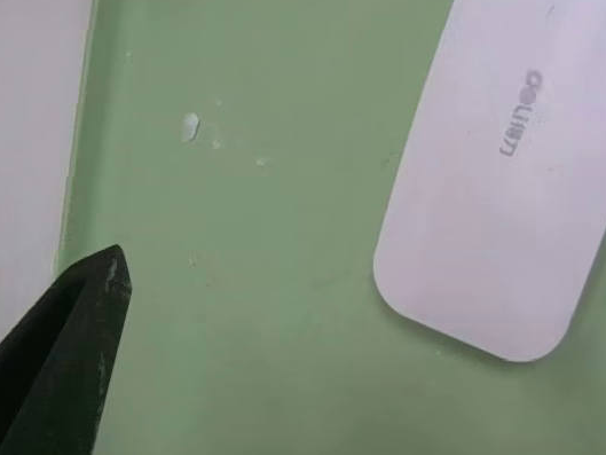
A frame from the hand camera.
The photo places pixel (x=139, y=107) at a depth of 30 centimeters.
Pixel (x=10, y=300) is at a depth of 34 centimeters.
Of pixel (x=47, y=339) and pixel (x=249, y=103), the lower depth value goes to pixel (x=47, y=339).
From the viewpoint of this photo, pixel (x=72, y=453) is 10 centimeters away.
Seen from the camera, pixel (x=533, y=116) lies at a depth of 19 centimeters.
